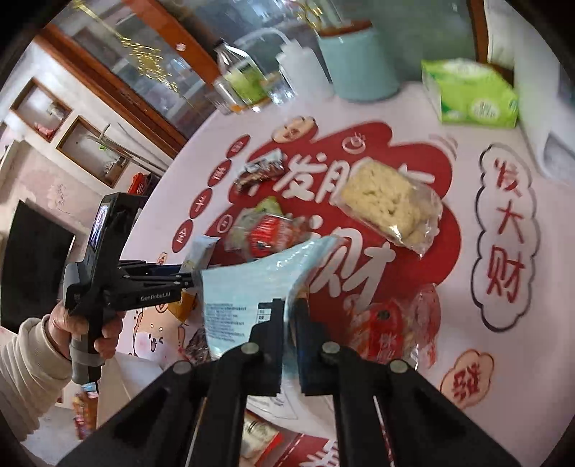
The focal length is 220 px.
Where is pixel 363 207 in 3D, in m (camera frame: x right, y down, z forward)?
(0.070, -0.037, 0.192)

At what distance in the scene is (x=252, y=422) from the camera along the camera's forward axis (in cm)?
16.0

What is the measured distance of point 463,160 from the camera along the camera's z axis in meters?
0.178

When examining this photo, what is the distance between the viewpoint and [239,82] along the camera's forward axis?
0.363 meters

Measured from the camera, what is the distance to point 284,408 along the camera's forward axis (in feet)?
0.551

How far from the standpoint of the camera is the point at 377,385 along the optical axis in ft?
0.218

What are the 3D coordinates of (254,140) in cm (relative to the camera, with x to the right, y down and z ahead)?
(-6.3, -20.0, 37.6)

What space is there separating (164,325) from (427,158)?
43.5 cm

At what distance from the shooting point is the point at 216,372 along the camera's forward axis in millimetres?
65

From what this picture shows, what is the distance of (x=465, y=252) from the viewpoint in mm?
151

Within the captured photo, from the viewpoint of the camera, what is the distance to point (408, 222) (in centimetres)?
16.3

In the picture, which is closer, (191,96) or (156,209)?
(156,209)

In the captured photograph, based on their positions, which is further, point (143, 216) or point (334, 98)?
point (143, 216)

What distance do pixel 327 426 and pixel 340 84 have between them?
0.437m

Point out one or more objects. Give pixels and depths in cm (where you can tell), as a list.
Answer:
- canister (355,60)
- small wrapper (261,172): 30.2 cm
- tissue pack (470,94)
- crumbly bar (387,201): 17.7 cm

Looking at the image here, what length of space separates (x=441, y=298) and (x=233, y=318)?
0.554 ft

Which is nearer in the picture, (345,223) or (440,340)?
(440,340)

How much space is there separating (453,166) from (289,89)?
35.9cm
